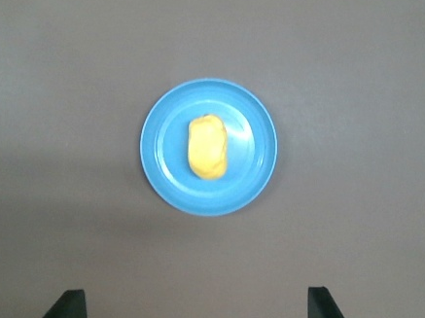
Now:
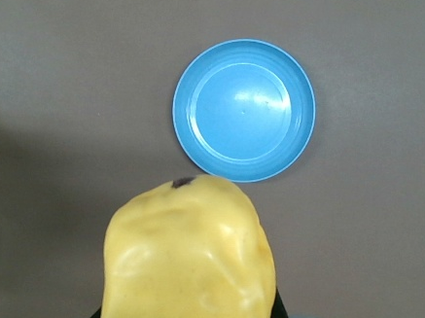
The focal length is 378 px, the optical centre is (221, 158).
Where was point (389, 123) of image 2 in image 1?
[345, 162]
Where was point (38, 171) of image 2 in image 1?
[1, 200]
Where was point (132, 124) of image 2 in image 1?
[100, 156]
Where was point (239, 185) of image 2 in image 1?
[205, 218]
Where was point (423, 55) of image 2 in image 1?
[376, 100]
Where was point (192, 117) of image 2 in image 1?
[159, 151]
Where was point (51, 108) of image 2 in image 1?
[17, 137]
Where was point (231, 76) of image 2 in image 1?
[199, 112]
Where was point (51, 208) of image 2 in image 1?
[12, 237]
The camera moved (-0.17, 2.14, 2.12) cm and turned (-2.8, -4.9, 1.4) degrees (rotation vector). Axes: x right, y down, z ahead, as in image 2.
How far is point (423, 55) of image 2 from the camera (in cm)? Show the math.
In image 1: (376, 100)
Lens distortion: small
With the camera's turn undone = (376, 100) rotated by (2.8, 4.9, -1.4) degrees = (415, 74)
Parallax in y = 74 - 55 = 19 px
Pixels from centre = 74 - 158 = -84 px
Depth = (focal length * move down - pixels from centre * move ahead) / parallax = (378 * 2.14 - (-84) * 2.12) / 19 = (808.92 - (-178.08)) / 19 = 987 / 19 = 51.9 cm
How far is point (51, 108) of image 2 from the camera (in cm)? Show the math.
In image 1: (17, 137)
Lens distortion: small
With the camera's turn undone = (17, 137) rotated by (2.8, 4.9, -1.4) degrees = (56, 124)
Parallax in y = 124 - 108 = 16 px
Pixels from centre = 124 - 158 = -34 px
Depth = (focal length * move down - pixels from centre * move ahead) / parallax = (378 * 2.14 - (-34) * 2.12) / 16 = (808.92 - (-72.08)) / 16 = 881 / 16 = 55.1 cm
